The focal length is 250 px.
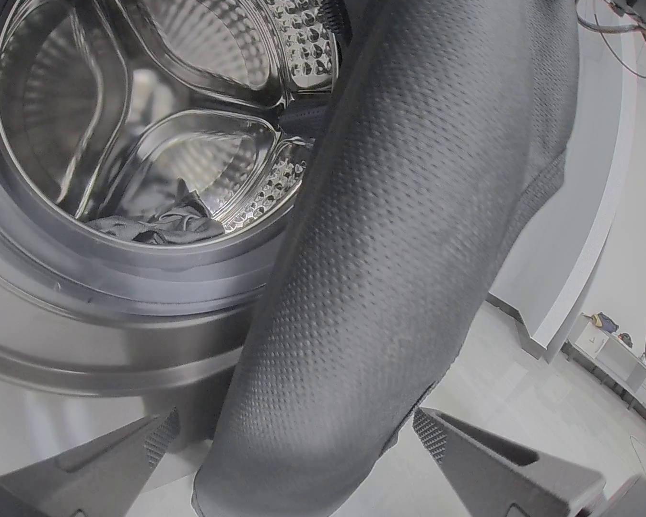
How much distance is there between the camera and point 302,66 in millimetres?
391

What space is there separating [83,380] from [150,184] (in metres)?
0.345

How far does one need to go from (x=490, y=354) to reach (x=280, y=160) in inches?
50.84

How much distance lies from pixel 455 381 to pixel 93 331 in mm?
953

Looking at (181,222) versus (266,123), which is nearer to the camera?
(181,222)

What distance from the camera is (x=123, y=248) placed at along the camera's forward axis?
0.514ft

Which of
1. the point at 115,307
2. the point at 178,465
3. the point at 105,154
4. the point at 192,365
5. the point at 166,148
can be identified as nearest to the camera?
the point at 115,307

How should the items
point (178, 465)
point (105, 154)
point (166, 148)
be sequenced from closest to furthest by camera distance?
point (178, 465)
point (105, 154)
point (166, 148)

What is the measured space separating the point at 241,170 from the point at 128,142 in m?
0.214

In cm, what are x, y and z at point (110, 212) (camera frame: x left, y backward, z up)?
(32.6, -30.3, 8.1)

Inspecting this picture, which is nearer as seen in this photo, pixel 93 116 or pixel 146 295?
pixel 146 295

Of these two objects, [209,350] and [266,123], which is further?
[266,123]

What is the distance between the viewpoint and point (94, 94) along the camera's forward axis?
0.212 meters

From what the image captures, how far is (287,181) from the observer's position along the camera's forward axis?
17.44 inches

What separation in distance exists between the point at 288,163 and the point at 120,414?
1.458ft

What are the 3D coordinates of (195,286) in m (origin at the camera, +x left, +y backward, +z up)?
(0.092, -0.165, -0.019)

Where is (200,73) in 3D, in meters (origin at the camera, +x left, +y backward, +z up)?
(0.174, -0.305, 0.288)

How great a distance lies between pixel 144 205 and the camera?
35.5 cm

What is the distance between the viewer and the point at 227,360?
0.204 m

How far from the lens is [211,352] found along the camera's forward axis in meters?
0.189

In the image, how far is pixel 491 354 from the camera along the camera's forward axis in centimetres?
108.4

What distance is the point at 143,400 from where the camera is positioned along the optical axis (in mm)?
143

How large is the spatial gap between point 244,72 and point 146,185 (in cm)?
25.8
